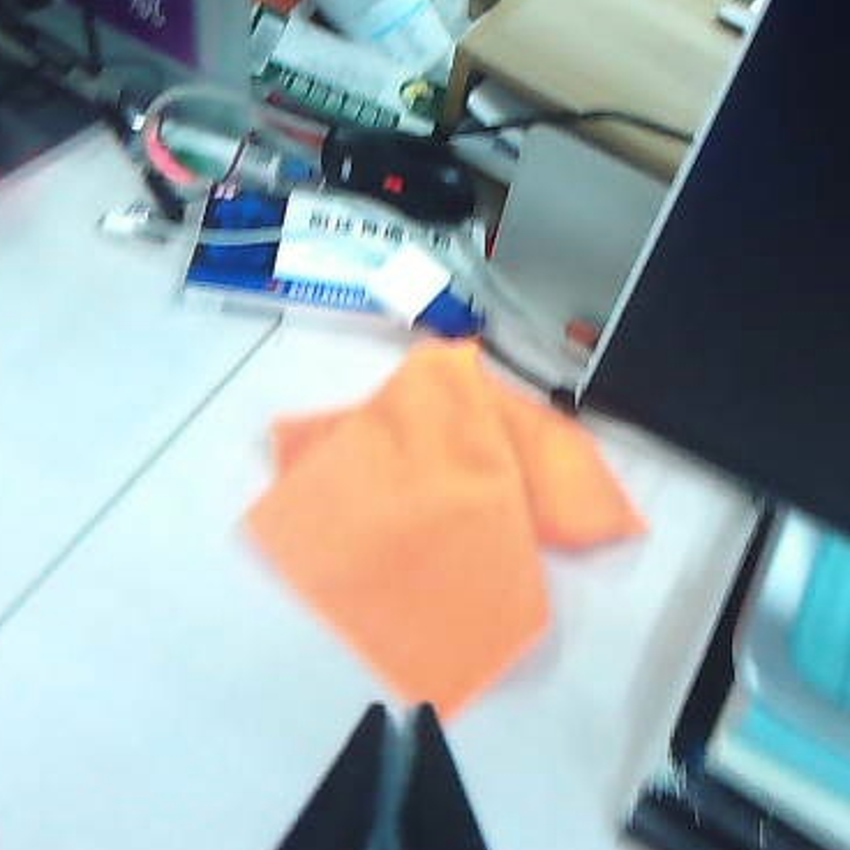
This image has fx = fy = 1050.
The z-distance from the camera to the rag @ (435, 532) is 58.9 centimetres.
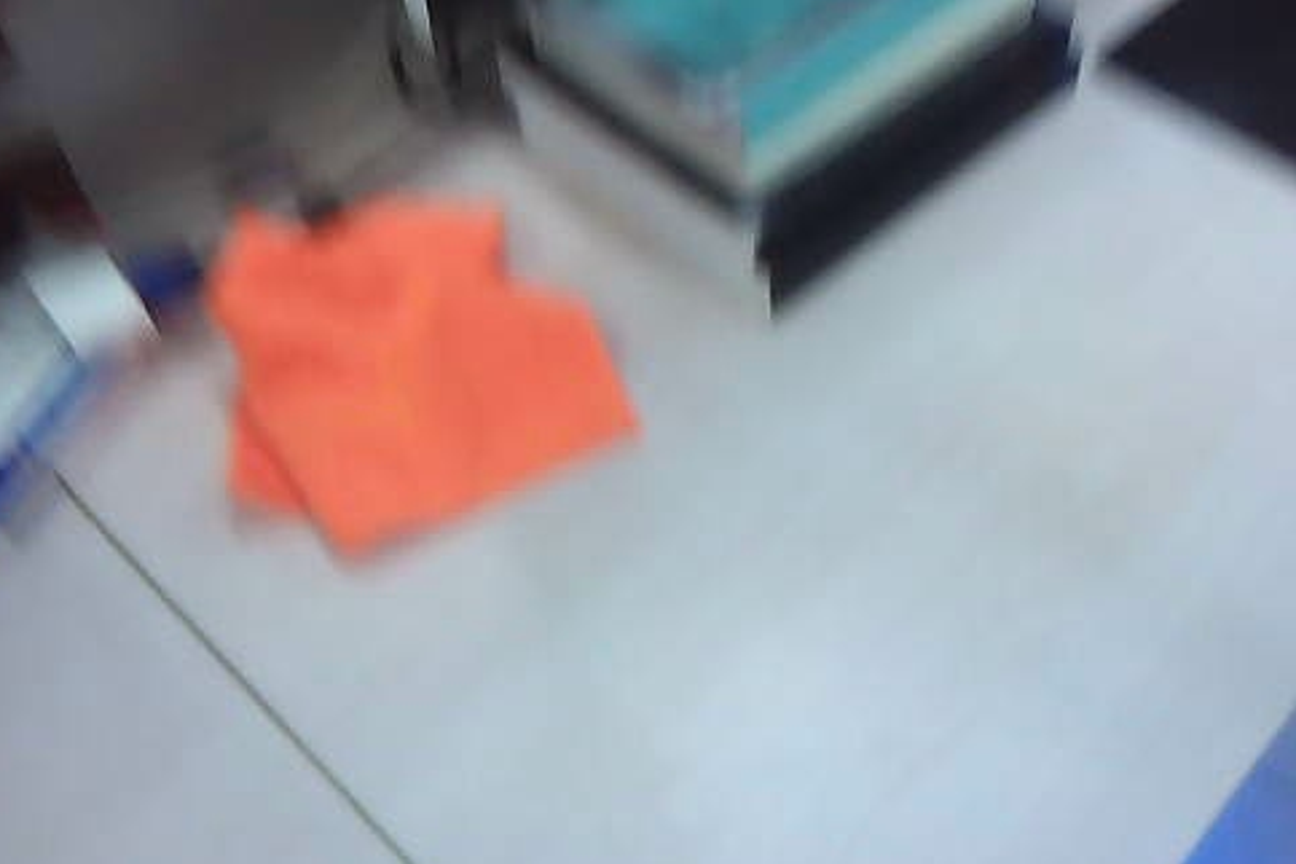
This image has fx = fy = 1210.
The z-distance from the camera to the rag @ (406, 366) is 60.3 centimetres.
